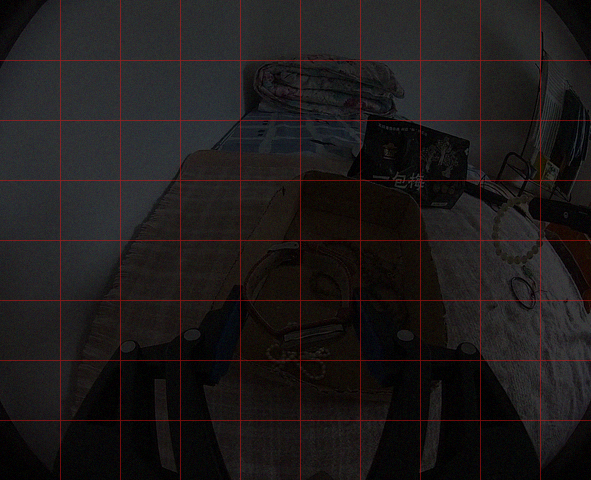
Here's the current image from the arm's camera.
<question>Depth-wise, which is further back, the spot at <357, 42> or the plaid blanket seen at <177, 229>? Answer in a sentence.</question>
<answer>Seen from the camera, of the spot at <357, 42> and the plaid blanket seen at <177, 229> the further one is the spot at <357, 42>.</answer>
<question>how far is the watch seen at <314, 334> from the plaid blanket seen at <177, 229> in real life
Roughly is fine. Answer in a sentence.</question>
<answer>The straight-line distance between the plaid blanket seen at <177, 229> and the watch seen at <314, 334> is 11 inches.</answer>
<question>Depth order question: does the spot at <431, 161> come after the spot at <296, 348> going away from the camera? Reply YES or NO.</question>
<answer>YES</answer>
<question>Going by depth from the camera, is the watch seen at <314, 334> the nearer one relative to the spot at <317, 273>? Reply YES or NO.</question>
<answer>YES</answer>
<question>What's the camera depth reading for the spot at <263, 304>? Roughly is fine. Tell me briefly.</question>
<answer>The depth at the spot at <263, 304> is 9 inches.</answer>
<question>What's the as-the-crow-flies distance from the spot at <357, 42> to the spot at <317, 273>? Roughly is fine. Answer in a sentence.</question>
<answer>Measured in 3D, the distance from the spot at <357, 42> to the spot at <317, 273> is 62 inches.</answer>
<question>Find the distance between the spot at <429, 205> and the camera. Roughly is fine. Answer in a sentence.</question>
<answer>The z-distance from the camera to the spot at <429, 205> is 15 inches.</answer>
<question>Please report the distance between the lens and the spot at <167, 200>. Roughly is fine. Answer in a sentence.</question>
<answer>The spot at <167, 200> has a depth from the camera of 14 inches.</answer>
